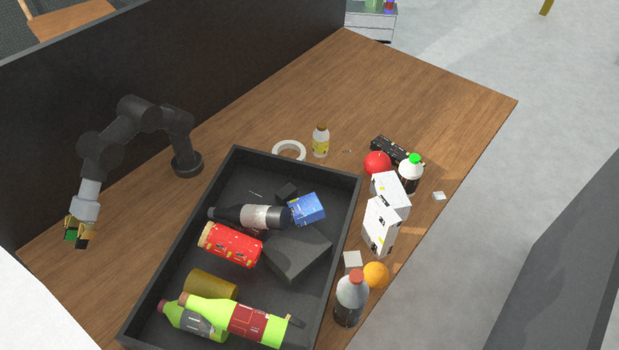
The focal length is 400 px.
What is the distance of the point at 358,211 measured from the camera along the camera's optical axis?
1.148 metres

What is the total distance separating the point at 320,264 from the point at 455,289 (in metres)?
0.954

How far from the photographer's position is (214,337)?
2.834ft

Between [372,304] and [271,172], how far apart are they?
0.495 m

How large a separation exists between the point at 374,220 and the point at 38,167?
830 mm

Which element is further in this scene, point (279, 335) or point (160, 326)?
point (160, 326)

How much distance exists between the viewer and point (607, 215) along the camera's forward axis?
104.3cm

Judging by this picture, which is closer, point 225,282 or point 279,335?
point 279,335

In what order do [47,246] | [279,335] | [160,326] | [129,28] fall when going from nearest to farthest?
1. [279,335]
2. [160,326]
3. [129,28]
4. [47,246]

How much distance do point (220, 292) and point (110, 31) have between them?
2.193 feet

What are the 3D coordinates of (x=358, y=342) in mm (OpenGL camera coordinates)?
(191, -659, -1572)

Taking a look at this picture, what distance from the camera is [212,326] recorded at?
862mm

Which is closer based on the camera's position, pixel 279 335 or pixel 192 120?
pixel 279 335

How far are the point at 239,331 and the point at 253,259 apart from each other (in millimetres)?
171

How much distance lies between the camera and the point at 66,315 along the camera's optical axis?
1611mm

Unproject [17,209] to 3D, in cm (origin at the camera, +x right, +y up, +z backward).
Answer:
(-71.9, -8.6, -98.5)

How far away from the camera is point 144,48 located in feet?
3.433

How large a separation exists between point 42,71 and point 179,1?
0.381m

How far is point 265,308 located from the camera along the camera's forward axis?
954 mm

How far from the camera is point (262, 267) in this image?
1023mm

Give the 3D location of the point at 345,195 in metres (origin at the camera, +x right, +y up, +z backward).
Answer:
(0.107, -0.059, -1.181)

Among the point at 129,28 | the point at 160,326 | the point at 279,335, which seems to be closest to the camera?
the point at 279,335

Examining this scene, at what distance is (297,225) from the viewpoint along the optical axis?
1022 mm
